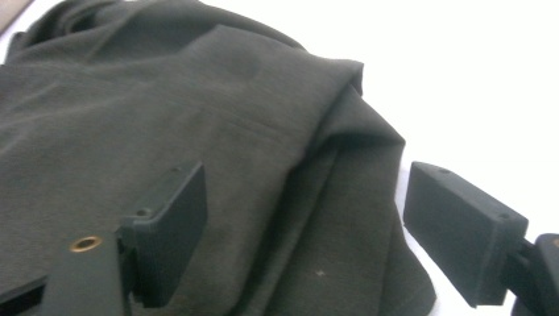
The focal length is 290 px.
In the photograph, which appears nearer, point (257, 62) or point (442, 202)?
point (442, 202)

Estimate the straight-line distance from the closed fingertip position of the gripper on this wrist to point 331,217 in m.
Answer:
0.022

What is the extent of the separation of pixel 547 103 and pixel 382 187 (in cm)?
14.5

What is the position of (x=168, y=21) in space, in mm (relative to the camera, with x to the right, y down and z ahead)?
(-72, -89, 186)

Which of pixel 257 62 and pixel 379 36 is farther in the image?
pixel 379 36

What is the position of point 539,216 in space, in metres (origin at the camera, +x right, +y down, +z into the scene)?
(0.142, 0.032, 0.155)

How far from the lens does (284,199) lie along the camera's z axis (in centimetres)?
11.8

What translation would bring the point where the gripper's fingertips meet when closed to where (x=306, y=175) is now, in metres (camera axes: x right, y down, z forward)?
(0.003, 0.001, 0.015)

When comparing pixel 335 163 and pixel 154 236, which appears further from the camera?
pixel 335 163

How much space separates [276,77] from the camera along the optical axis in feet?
0.485

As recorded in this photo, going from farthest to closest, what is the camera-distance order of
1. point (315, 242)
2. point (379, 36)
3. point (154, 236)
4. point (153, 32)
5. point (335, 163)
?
point (379, 36), point (153, 32), point (335, 163), point (315, 242), point (154, 236)

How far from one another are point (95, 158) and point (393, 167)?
15.3cm

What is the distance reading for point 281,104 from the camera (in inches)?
5.32

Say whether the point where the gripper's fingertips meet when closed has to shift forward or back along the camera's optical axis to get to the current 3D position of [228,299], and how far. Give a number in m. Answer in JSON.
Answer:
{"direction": "back", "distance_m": 0.020}

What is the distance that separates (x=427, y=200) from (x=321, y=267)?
4.3cm

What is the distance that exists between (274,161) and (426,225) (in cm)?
6.0

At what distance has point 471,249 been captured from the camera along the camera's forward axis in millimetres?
72

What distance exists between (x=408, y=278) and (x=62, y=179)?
0.599 ft

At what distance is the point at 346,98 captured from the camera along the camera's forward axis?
0.146m

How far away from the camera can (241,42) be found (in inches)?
6.58

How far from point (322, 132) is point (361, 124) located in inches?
0.82

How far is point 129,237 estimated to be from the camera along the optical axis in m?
0.064

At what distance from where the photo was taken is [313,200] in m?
0.116

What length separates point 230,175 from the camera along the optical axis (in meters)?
0.123

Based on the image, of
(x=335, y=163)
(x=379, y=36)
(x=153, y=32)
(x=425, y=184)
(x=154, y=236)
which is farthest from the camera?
(x=379, y=36)

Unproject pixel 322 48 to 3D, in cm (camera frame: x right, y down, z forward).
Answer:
(3.6, -9.1, 23.7)

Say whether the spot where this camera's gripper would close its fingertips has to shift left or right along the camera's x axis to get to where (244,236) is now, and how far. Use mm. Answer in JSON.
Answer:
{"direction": "left", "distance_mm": 21}
